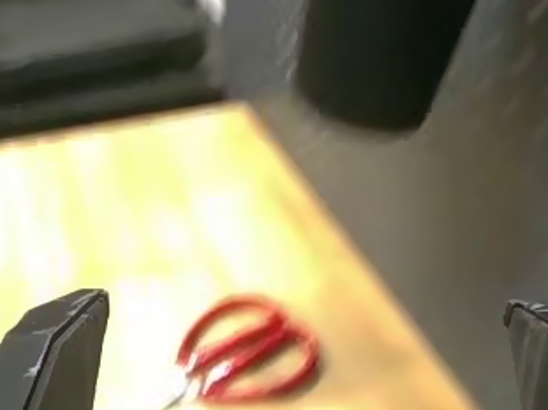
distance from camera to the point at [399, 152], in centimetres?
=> 46.0 centimetres
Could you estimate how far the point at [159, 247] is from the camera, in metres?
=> 0.545 metres
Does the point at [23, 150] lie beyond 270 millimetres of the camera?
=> yes
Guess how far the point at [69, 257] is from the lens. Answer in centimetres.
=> 52.9 centimetres
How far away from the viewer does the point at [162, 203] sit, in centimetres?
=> 59.3 centimetres
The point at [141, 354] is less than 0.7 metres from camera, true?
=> yes
